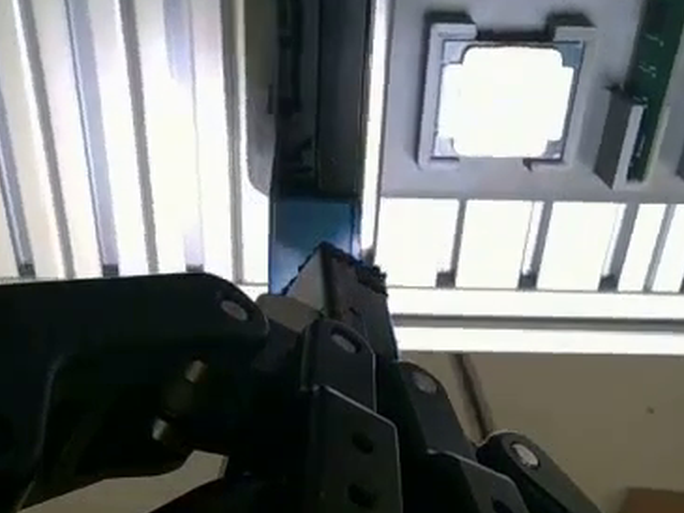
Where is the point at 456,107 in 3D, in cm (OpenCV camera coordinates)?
(4.5, -5.8, 29.9)

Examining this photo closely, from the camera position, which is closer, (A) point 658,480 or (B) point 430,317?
(B) point 430,317

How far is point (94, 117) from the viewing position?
31.6 centimetres

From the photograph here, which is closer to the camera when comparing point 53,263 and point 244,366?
point 244,366

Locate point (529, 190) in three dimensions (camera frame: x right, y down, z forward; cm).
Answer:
(8.1, -2.8, 32.8)

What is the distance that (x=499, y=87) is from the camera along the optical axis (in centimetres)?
29.5

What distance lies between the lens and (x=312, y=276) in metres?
0.144

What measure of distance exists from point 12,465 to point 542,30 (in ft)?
0.914

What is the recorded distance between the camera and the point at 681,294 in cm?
36.6

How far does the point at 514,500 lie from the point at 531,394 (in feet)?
4.449

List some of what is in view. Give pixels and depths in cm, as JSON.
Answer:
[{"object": "chip", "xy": [508, 100], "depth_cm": 29.7}, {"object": "disk", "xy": [313, 62], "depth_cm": 15.7}]

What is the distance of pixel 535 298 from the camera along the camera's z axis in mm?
363

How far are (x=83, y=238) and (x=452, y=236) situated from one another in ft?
0.563

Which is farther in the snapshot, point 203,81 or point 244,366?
point 203,81

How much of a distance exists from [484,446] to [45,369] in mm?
66

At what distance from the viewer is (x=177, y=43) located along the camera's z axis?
0.997 feet

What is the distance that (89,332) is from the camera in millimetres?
86

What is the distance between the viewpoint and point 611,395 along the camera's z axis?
1.394 metres
